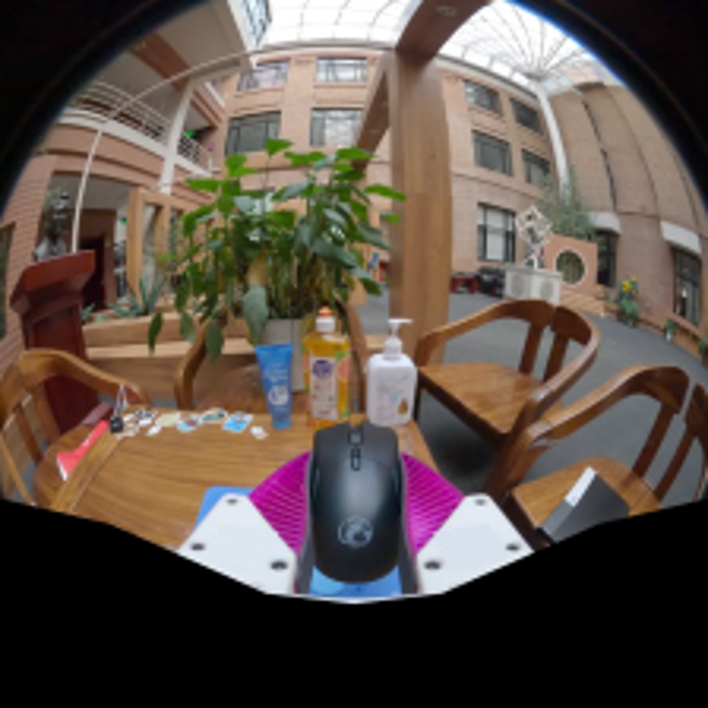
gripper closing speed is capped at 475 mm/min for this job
### What distance is the spot at pixel [241, 169] from the camera at (inches)? Tell me briefly.
Looks like 29.3 inches.

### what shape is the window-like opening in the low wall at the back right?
round

### Of the plant seen at [279, 238] and the black mouse seen at [355, 494], which sits deeper in the scene? Tell me briefly.
The plant, by depth.

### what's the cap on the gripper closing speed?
475 mm/min

### Taking depth into account, what's the distance between the spot seen at [292, 491] and the spot at pixel [368, 564] (inches)? Tell me briefly.
Estimated: 2.1 inches.

### how much deeper in the frame is the spot at pixel [425, 330] than the spot seen at [292, 491]
Answer in inches. Tell me briefly.
Roughly 58.8 inches.

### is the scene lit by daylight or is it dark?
daylight through a glass roof

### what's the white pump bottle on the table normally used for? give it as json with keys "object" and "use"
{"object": "white pump bottle", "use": "dispensing liquid such as soap or lotion"}

